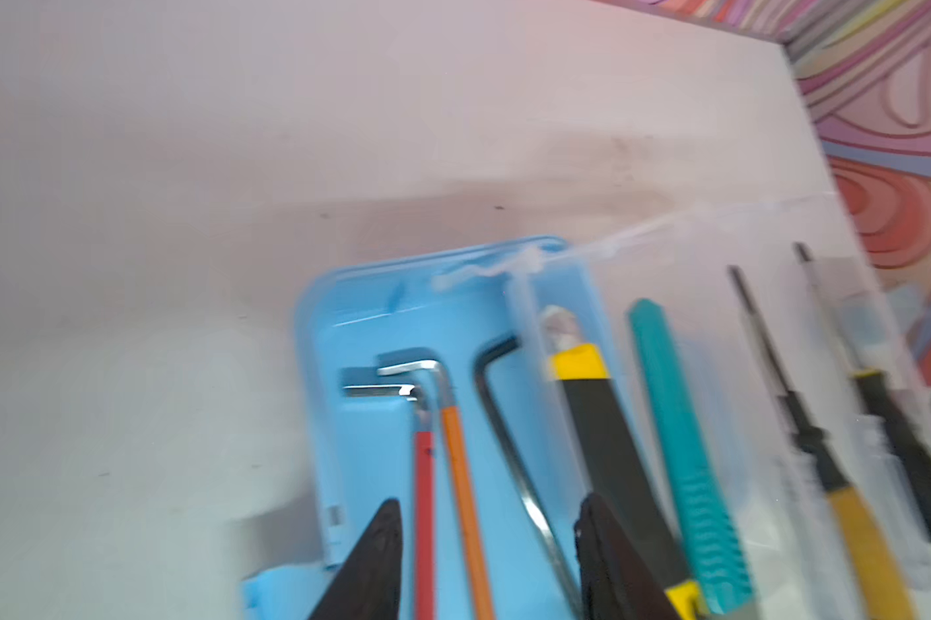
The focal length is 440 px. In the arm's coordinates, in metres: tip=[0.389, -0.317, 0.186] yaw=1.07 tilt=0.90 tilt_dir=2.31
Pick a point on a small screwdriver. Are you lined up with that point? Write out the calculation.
Small screwdriver: pixel (877, 573)
Where the gripper would land if it went straight down: (362, 486)
Error right in the picture ~ 0.204 m
Error up in the picture ~ -0.031 m
Picture right, in the arm's axes = (cos(yaw), sin(yaw)) = (cos(1.07), sin(1.07)) = (0.480, 0.877)
Picture up, in the arm's axes = (-sin(yaw), cos(yaw)) = (-0.877, 0.480)
Move = error right * picture right + error up * picture up = 0.204 * (0.480, 0.877) + (-0.031) * (-0.877, 0.480) = (0.125, 0.164) m
New position = tip + move = (0.389, -0.317) + (0.125, 0.164) = (0.514, -0.153) m
Distance to move = sqrt(0.125**2 + 0.164**2) = 0.206 m
Lined up (within 0.02 m)? 0.206 >= 0.02, so no
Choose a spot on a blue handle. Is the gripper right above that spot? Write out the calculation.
Blue handle: pixel (710, 540)
Where the gripper would land if it went straight down: (362, 486)
Error right in the picture ~ 0.151 m
Error up in the picture ~ -0.021 m
Picture right, in the arm's axes = (cos(yaw), sin(yaw)) = (cos(1.07), sin(1.07)) = (0.480, 0.877)
Picture up, in the arm's axes = (-sin(yaw), cos(yaw)) = (-0.877, 0.480)
Move = error right * picture right + error up * picture up = 0.151 * (0.480, 0.877) + (-0.021) * (-0.877, 0.480) = (0.091, 0.122) m
New position = tip + move = (0.389, -0.317) + (0.091, 0.122) = (0.480, -0.195) m
Distance to move = sqrt(0.091**2 + 0.122**2) = 0.152 m
Lined up (within 0.02 m)? 0.152 >= 0.02, so no
